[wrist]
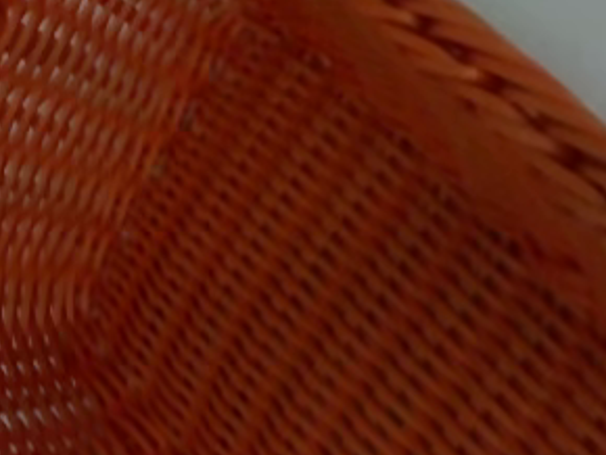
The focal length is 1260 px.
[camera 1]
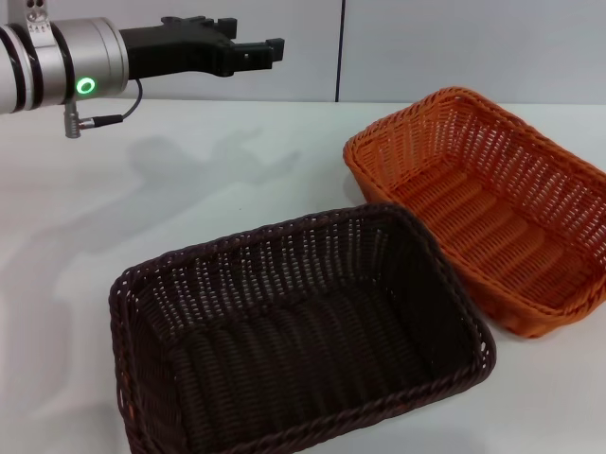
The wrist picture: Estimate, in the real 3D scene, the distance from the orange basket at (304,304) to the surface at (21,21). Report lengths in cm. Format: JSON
{"value_cm": 11.6}

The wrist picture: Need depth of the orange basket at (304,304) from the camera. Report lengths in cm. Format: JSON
{"value_cm": 36.9}

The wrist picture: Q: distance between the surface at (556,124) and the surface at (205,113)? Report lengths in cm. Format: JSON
{"value_cm": 17.9}

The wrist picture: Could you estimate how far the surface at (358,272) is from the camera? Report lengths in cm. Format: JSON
{"value_cm": 35.8}

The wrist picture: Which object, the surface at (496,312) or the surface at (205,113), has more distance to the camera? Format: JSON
{"value": "surface at (205,113)"}

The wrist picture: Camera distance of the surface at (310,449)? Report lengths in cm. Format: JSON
{"value_cm": 35.9}

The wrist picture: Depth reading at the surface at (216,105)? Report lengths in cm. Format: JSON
{"value_cm": 39.6}

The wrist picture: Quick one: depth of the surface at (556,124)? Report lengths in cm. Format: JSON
{"value_cm": 23.9}

